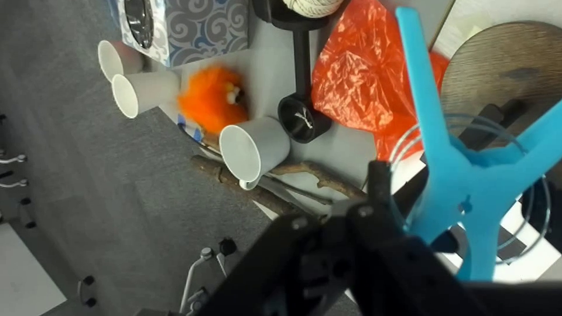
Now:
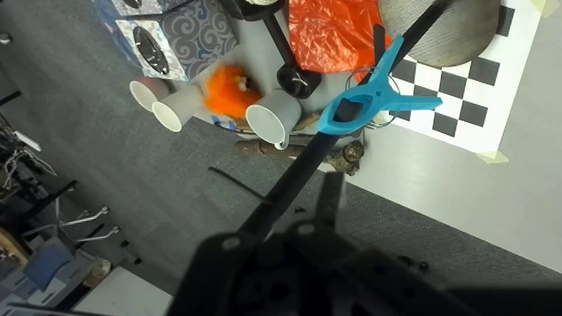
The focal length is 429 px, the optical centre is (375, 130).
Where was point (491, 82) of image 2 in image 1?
hidden
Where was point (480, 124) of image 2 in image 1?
[508, 260]
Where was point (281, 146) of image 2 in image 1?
[247, 186]
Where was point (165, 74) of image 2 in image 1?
[145, 47]
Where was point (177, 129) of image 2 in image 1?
[131, 114]
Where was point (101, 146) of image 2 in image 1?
[49, 91]
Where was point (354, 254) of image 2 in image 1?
on the gripper
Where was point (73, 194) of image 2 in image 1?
out of view
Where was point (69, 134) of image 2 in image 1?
[21, 67]
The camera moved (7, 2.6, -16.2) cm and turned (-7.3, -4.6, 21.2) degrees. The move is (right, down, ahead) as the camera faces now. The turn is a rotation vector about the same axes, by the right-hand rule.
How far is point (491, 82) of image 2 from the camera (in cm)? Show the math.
Match in image 1: hidden, so can't triangulate
Estimated depth ≈ 62.5 cm
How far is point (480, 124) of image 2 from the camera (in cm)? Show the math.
Match in image 1: (508, 260)
Lens distortion: small
With the camera's turn undone = (508, 260) rotated by (7.3, 4.6, -21.2) degrees = (572, 144)
Shift in x = 572 - 480 = 92 px
Pixels from centre = 572 - 375 = 197 px
Depth = (focal length * move right - pixels from centre * move ahead) / shift = (429 * 7 - 197 * (-16.2)) / 92 = (3003 - (-3191.4)) / 92 = 6194.4 / 92 = 67.3 cm
